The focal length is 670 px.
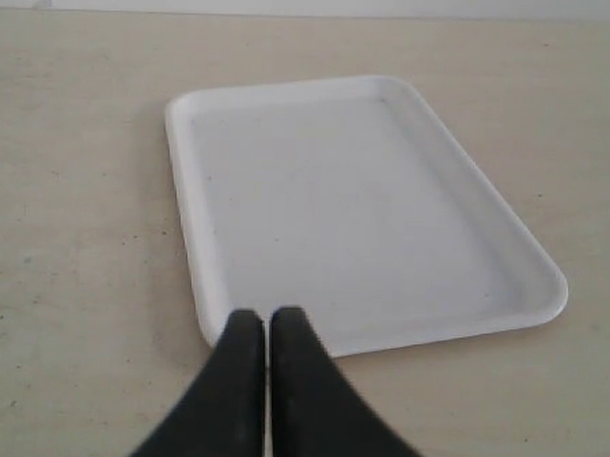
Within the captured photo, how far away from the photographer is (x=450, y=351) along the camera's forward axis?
13.67 inches

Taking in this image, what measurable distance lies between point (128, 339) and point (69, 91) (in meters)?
0.27

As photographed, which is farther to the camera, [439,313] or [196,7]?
[196,7]

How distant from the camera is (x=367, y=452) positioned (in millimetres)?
75

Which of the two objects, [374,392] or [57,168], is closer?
[374,392]

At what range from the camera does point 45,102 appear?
51.2 centimetres

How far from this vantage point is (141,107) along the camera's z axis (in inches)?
20.22

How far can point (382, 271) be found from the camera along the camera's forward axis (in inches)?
15.24

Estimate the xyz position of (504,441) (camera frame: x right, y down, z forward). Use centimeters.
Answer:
(8.7, 9.3, 31.1)

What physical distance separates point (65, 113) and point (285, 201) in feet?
0.65

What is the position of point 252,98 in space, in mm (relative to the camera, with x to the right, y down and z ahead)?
(-42, -104, 525)

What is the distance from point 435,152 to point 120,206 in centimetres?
22.1

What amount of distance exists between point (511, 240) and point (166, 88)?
0.30 metres

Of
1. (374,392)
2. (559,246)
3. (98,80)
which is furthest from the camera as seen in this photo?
(98,80)

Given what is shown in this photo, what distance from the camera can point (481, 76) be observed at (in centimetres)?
58.3

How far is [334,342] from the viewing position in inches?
13.54

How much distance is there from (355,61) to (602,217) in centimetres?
25.5

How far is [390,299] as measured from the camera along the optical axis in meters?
0.37

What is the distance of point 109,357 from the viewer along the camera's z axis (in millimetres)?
330

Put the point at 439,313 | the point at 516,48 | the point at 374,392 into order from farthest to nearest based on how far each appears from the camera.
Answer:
1. the point at 516,48
2. the point at 439,313
3. the point at 374,392

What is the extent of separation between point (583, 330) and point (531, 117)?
22.1 cm

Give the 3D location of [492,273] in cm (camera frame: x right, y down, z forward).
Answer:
(10.7, 2.5, 39.3)
